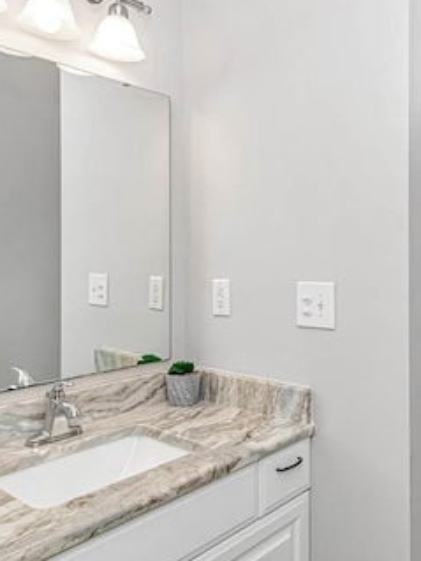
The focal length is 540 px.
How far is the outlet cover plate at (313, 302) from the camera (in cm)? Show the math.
Edges: (316, 281), (316, 329)
True size ≈ 13.7 cm
Size in pixels = 329 − 281 = 48 px
Depth = focal length × true size / size in pixels = 540 × 13.7 / 48 = 154.1 cm
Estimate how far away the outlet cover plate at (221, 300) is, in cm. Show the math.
Edges: (221, 278), (221, 317)
True size ≈ 12.6 cm
Size in pixels = 317 − 278 = 39 px
Depth = focal length × true size / size in pixels = 540 × 12.6 / 39 = 174.5 cm
